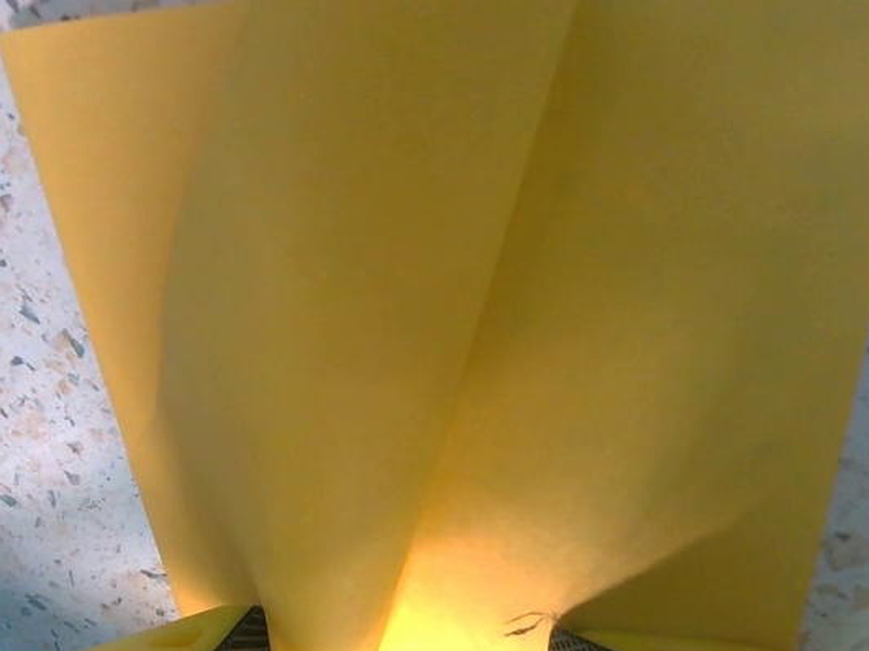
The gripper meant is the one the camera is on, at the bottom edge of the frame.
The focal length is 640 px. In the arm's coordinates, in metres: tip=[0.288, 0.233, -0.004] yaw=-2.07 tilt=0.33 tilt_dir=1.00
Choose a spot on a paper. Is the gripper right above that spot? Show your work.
Paper: pixel (477, 304)
Spot straight below the gripper: (431, 635)
Error right in the image ~ 0.006 m
Error up in the image ~ 0.050 m
Image right, in the arm's axes = (cos(yaw), sin(yaw)) = (cos(-2.07), sin(-2.07)) = (-0.479, -0.878)
Image up, in the arm's axes = (-sin(yaw), cos(yaw)) = (0.878, -0.479)
Move = error right * image right + error up * image up = 0.006 * (-0.479, -0.878) + 0.050 * (0.878, -0.479) = (0.041, -0.029) m
Target = tip + move = (0.288, 0.233) + (0.041, -0.029) = (0.329, 0.204) m
Distance to move = sqrt(0.041**2 + (-0.029)**2) = 0.050 m
Lined up (within 0.02 m)? 0.050 >= 0.02, so no
